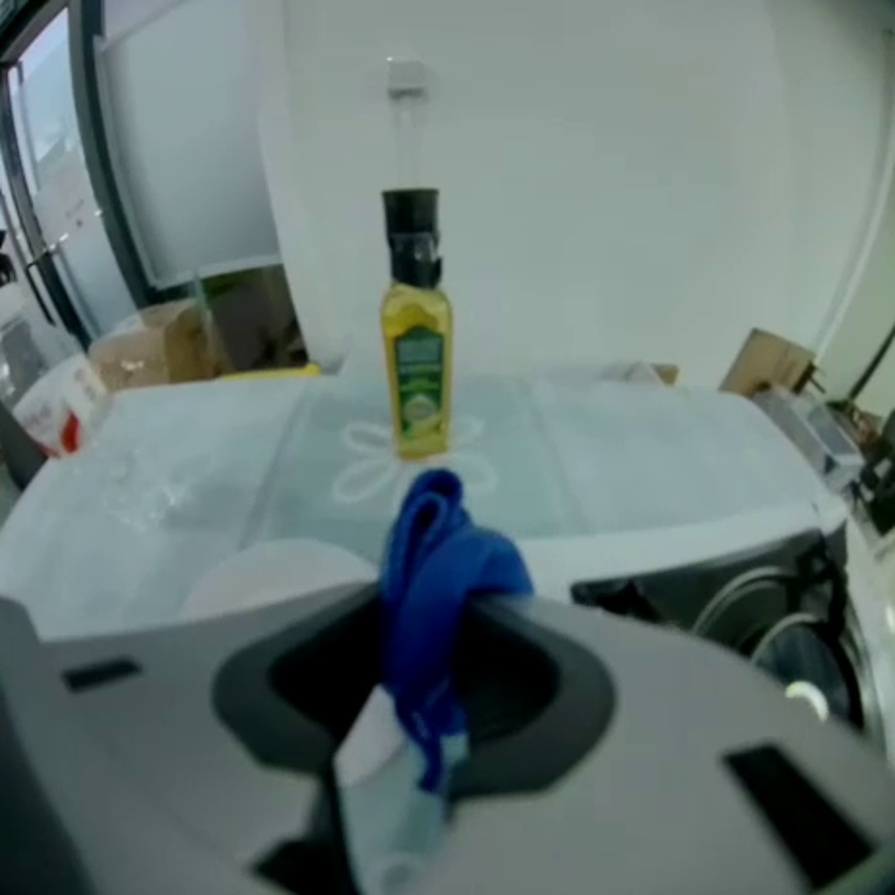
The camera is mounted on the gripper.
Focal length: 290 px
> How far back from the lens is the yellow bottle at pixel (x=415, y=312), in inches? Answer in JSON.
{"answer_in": 7.0}
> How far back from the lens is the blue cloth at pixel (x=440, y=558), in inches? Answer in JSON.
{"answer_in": 3.7}
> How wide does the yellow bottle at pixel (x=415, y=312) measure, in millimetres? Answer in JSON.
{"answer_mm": 45}
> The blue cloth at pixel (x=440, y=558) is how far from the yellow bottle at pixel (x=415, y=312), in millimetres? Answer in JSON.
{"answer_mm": 147}
